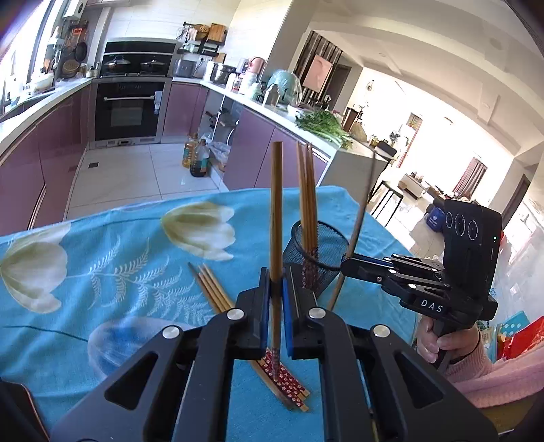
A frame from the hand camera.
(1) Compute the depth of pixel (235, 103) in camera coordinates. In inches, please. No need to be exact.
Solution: 57 inches, roughly.
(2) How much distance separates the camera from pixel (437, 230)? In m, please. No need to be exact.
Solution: The depth is 3.16 meters.
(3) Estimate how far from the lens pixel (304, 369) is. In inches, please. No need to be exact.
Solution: That's 8 inches.
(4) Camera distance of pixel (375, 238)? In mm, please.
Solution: It's roughly 501 millimeters from the lens.
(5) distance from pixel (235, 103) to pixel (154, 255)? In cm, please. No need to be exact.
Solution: Somewhere around 153 centimeters.
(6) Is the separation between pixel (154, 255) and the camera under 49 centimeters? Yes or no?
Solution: yes
